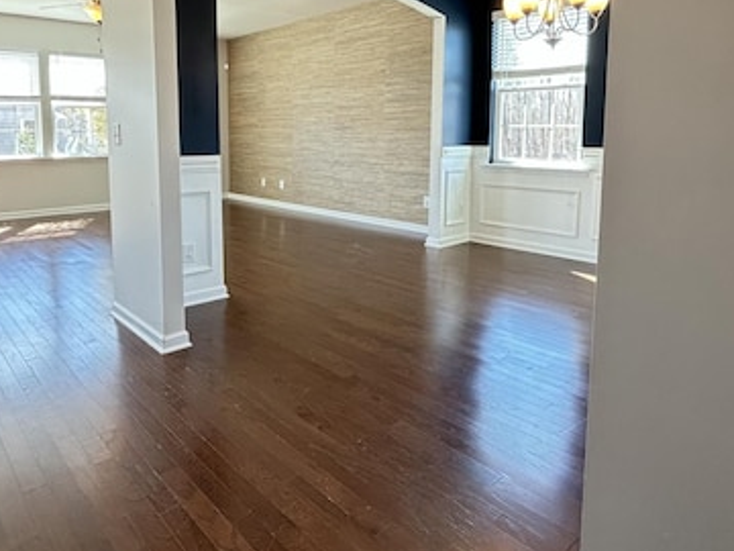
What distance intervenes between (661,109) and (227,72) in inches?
330

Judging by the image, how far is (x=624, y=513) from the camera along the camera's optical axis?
1296mm

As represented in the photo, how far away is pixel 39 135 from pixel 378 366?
6.22m

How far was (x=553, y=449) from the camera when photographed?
2306mm

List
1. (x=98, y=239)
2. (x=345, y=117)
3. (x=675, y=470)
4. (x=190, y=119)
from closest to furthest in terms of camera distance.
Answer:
(x=675, y=470), (x=190, y=119), (x=98, y=239), (x=345, y=117)

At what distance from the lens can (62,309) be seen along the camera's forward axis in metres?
3.47

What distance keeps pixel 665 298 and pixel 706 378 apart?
151mm

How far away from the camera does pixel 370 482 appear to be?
6.63ft

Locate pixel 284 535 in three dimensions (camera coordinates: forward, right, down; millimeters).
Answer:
(1746, -273, 767)

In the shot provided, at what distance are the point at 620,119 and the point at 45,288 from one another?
13.4 feet

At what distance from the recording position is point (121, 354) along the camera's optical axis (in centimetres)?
287

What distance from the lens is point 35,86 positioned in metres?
6.34

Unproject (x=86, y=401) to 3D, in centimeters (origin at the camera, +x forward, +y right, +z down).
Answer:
(240, -130, 56)

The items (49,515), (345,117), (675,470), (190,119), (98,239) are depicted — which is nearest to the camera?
(675,470)

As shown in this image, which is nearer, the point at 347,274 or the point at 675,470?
the point at 675,470

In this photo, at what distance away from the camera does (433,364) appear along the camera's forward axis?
9.70ft

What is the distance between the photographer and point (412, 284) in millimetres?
4300

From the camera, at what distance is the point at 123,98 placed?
2.83 metres

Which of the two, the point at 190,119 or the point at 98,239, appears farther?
the point at 98,239

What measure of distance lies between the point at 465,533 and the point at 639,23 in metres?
1.51

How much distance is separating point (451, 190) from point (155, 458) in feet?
13.8

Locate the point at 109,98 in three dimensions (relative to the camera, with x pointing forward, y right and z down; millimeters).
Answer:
(2948, -1594, -1084)

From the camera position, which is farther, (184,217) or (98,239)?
(98,239)
